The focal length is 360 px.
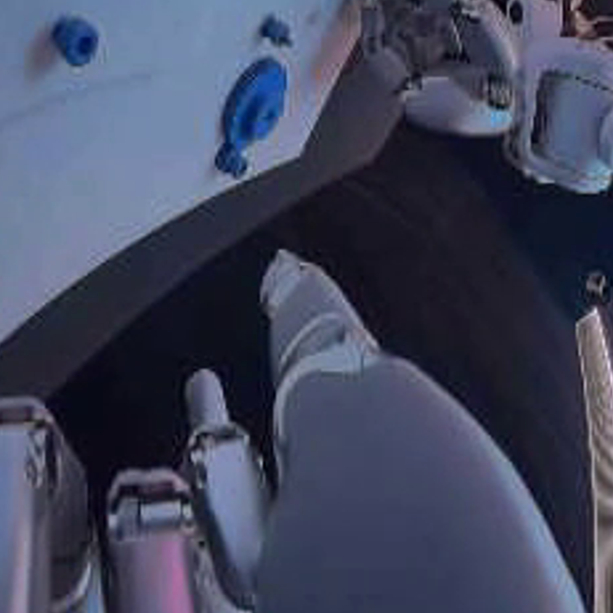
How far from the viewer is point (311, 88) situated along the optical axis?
344 mm

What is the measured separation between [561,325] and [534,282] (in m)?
0.293

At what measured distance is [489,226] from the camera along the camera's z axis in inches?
83.45

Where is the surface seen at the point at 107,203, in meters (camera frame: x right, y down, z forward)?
(-0.118, -0.056, 0.200)

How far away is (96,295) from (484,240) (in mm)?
2100

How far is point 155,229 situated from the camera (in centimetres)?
28.0

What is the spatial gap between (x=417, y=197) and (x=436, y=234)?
0.689 feet

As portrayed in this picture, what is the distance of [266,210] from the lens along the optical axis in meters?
0.477

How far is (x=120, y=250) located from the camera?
0.825ft

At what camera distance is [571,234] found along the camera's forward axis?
2165mm

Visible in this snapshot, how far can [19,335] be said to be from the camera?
0.191 m

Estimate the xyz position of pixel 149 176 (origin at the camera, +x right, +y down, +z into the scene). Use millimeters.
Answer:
(-100, -72, 223)

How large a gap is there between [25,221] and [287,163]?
0.327 metres

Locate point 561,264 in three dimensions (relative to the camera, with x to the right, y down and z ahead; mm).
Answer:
(1776, -348, 2197)

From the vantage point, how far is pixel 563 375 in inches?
67.00

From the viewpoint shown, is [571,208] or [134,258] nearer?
[134,258]

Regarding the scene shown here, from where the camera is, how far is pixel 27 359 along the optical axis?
0.684 ft

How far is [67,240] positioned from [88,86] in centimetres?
7.7

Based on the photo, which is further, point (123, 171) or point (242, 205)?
point (242, 205)

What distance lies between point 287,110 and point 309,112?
0.158ft

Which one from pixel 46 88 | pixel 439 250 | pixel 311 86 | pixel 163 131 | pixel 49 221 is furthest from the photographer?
pixel 439 250

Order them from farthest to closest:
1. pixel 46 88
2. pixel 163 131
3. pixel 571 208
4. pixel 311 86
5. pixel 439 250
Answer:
1. pixel 571 208
2. pixel 439 250
3. pixel 311 86
4. pixel 163 131
5. pixel 46 88
